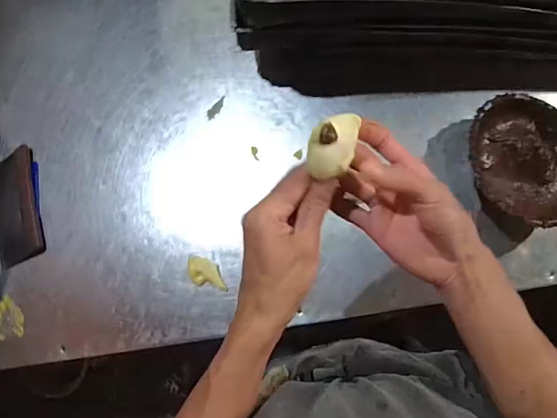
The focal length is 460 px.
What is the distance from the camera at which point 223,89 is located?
72.5 centimetres

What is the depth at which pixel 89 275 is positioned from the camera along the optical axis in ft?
2.28

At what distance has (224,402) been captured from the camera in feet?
1.14

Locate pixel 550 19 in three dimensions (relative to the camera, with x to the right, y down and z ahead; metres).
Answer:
(0.399, -0.322, 0.577)

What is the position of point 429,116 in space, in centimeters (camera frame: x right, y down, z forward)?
(23.2, -15.2, 68.5)

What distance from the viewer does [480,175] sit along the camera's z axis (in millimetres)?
592

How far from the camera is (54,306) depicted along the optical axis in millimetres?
699

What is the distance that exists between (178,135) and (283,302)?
0.45 metres

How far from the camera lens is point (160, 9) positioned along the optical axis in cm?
78.2

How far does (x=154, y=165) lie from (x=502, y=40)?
0.58m

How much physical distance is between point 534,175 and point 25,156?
86.9 centimetres

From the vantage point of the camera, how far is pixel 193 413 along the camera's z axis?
351 millimetres

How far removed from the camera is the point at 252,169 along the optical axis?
2.290 feet

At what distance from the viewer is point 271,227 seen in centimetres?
35.3

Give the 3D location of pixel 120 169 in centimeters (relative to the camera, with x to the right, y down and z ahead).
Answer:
(-26.0, -7.2, 72.3)
